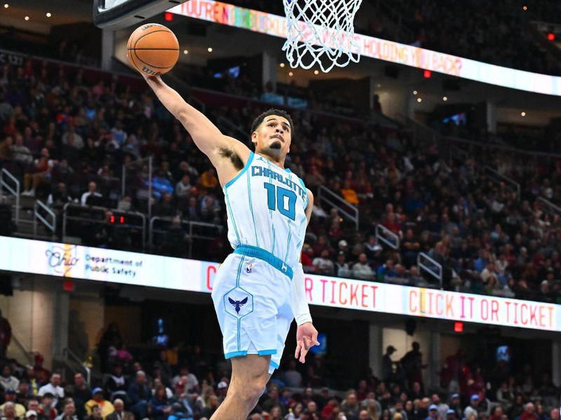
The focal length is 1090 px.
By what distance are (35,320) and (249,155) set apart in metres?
17.4

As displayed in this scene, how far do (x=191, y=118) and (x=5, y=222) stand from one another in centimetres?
1276

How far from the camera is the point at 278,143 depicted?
22.3 ft

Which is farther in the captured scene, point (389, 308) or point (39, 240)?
point (389, 308)

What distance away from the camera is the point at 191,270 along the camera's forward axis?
20.7 metres

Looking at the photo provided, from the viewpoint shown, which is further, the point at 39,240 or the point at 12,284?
the point at 12,284

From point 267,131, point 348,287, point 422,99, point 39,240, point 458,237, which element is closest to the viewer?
point 267,131

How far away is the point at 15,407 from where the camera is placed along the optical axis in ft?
51.4

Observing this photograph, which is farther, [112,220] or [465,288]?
[465,288]

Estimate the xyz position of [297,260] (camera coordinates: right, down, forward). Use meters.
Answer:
(0.11, 0.32, 6.89)

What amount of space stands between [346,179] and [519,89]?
9493 millimetres

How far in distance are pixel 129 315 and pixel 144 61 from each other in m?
20.0

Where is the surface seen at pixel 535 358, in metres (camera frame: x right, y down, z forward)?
(7.28, 4.24, 31.14)

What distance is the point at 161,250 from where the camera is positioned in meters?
20.5

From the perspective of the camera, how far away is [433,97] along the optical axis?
37.3 m

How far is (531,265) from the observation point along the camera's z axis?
26422 millimetres

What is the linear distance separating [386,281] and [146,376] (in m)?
6.08

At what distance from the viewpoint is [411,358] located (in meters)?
25.2

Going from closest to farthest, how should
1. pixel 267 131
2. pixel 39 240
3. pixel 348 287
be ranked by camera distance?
pixel 267 131 → pixel 39 240 → pixel 348 287

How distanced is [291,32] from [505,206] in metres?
21.1

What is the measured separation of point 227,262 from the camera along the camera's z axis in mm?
6605

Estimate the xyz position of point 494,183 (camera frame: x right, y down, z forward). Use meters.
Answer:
(6.28, -0.79, 31.97)

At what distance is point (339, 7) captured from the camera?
10.1 m
